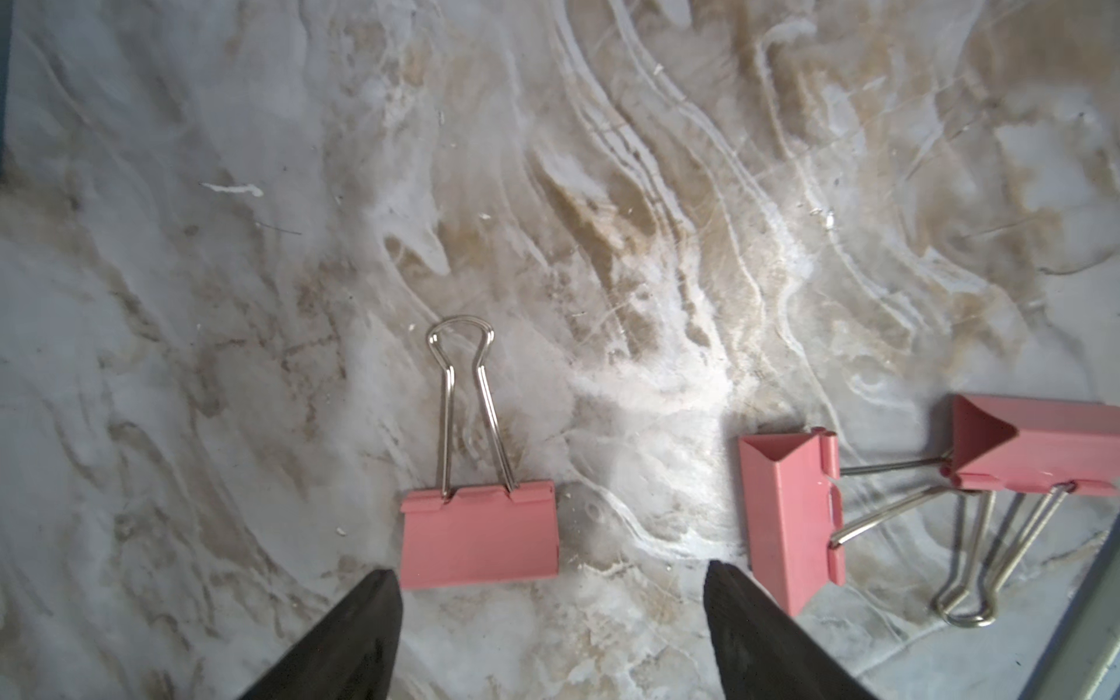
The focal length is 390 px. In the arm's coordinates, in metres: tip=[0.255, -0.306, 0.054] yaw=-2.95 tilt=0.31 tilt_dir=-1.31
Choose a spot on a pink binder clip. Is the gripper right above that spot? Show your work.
Pink binder clip: at (480, 533)
Going straight down, the gripper lands at: (555, 511)
Gap right in the image ≈ -0.024 m
Gap up in the image ≈ -0.006 m
Image right, in the arm's axes = (cos(yaw), sin(yaw)) = (cos(-2.95), sin(-2.95)) = (-0.982, -0.190)
Image up, in the arm's axes = (-sin(yaw), cos(yaw)) = (0.190, -0.982)
Move = gap right × image right + gap up × image up = -0.024 × (-0.982, -0.190) + (-0.006) × (0.190, -0.982) = (0.022, 0.010) m
Goal = tip + move = (0.255, -0.306) + (0.022, 0.010) = (0.277, -0.296) m
Distance to move = √(0.022² + 0.010²) = 0.024 m
Lined up (within 0.02 m)? 0.024 ≥ 0.02, so no
